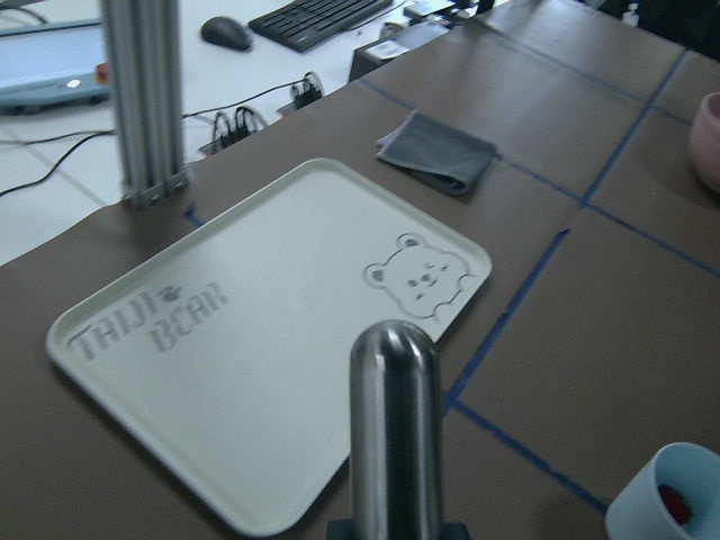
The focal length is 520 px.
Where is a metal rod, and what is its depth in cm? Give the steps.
Location: (396, 477)
Edges: (353, 431), (439, 429)
Span in the image = sqrt((439 - 353)^2 + (431 - 429)^2) = 86 px
Physical span ≈ 1.9 cm
Depth = focal length * physical span / span in the image = 520 * 1.9 / 86 = 11.5 cm
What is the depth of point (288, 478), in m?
0.384
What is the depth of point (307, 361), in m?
0.455
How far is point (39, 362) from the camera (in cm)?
41.3
